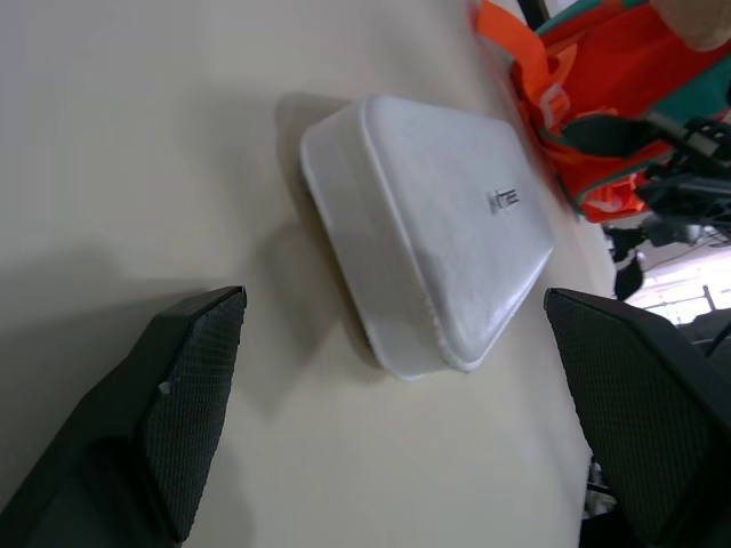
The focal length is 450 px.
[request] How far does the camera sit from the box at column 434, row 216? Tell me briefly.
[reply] Estimated at 0.122 m.
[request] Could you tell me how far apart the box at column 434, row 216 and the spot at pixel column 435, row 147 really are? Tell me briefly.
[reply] Looks like 0.027 m.
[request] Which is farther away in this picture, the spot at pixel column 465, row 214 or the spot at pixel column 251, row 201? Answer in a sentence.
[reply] The spot at pixel column 465, row 214, it's more distant.
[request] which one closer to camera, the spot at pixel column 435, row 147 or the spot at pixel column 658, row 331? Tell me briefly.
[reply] The spot at pixel column 658, row 331, I think.
